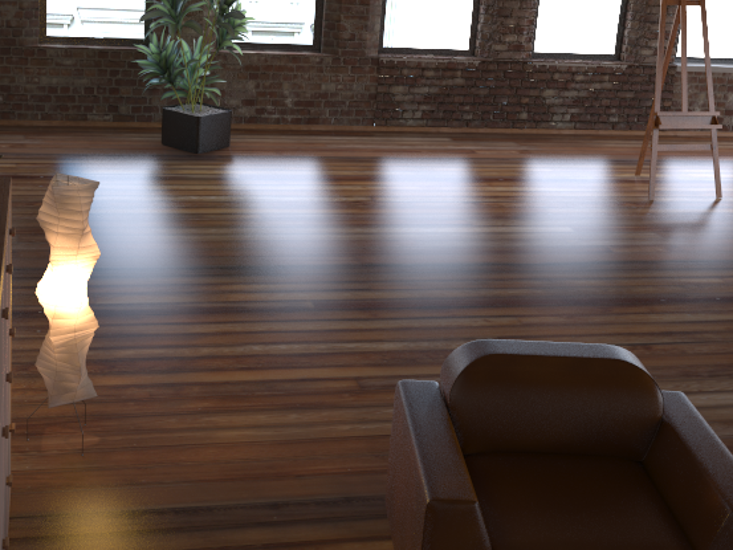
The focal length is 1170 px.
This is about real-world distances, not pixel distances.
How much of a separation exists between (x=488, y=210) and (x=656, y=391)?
14.4 feet

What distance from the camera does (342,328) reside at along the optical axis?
20.1ft

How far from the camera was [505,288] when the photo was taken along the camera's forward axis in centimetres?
691

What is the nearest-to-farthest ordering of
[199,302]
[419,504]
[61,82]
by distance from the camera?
[419,504] → [199,302] → [61,82]

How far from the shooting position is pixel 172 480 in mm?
4565

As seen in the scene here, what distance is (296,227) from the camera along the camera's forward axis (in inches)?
302

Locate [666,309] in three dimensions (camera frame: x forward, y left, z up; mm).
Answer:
(6792, -1700, -189)

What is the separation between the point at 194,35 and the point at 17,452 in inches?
232

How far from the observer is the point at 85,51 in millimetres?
9673

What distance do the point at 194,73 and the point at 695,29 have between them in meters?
4.95

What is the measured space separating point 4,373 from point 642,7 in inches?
342

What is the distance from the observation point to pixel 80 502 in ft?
14.3

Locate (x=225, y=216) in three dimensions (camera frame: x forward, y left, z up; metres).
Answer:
(7.78, 0.93, 0.39)

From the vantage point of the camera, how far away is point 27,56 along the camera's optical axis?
957 centimetres

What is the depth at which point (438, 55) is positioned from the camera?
1062cm

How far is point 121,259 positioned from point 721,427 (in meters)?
3.43

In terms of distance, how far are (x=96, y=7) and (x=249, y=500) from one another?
20.9ft

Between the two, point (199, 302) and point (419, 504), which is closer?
point (419, 504)

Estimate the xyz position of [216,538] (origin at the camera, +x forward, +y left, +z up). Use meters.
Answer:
(4.22, 0.53, -0.93)

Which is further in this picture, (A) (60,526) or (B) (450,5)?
(B) (450,5)

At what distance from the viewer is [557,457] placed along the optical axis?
412 centimetres

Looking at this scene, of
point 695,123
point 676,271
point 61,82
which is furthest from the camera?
point 61,82
